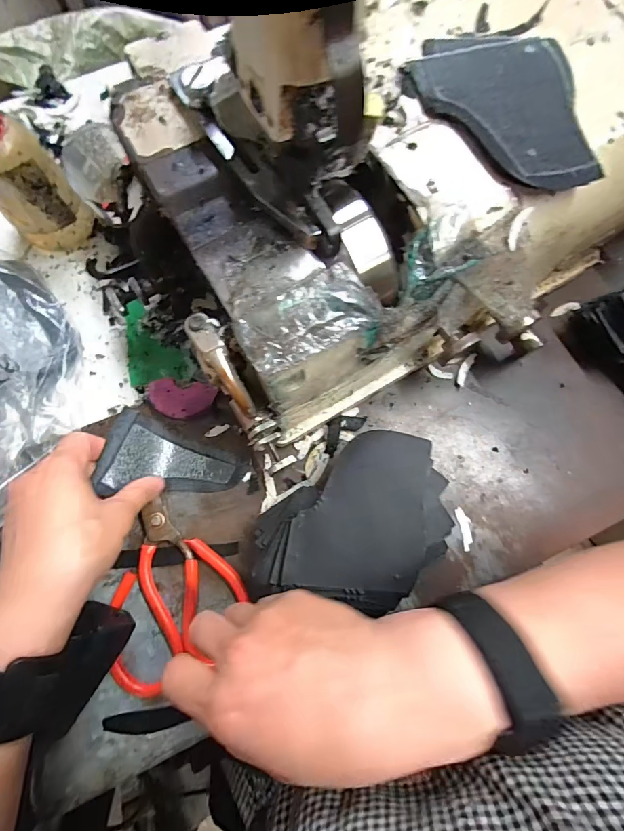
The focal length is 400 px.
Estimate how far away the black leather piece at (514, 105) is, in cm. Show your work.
Opposite edges: (429, 40), (597, 180)
Actual size ≈ 13.7 cm
Apparent size = √((597 − 429)² + (180 − 40)²) = 219 px
Distance from the camera = focal length × actual size / apparent size = 400 × 13.7 / 219 = 25.0 cm
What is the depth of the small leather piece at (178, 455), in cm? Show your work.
Opposite edges: (92, 473), (248, 467)
Actual size ≈ 12.4 cm
Apparent size = √((248 − 92)² + (473 − 467)²) = 156 px
Distance from the camera = focal length × actual size / apparent size = 400 × 12.4 / 156 = 31.8 cm
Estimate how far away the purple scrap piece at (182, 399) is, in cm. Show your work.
Opposite edges: (146, 394), (214, 401)
Actual size ≈ 5.8 cm
Apparent size = √((214 − 146)² + (401 − 394)²) = 68 px
Distance from the camera = focal length × actual size / apparent size = 400 × 5.8 / 68 = 34.1 cm
